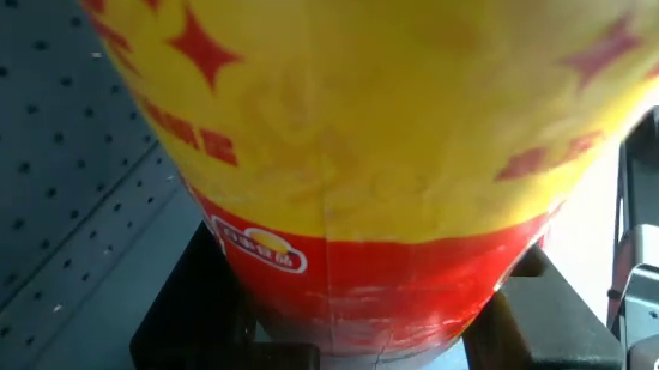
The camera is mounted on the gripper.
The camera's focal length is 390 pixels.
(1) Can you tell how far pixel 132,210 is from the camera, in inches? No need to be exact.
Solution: Approx. 12 inches
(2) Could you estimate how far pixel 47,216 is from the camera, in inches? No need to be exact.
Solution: Approx. 10 inches
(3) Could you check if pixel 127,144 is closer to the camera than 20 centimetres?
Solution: No
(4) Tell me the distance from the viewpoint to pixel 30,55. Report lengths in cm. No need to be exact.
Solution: Approx. 21 centimetres
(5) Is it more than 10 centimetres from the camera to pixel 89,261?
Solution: Yes
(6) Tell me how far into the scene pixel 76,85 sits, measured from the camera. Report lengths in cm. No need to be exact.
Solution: Approx. 24 centimetres
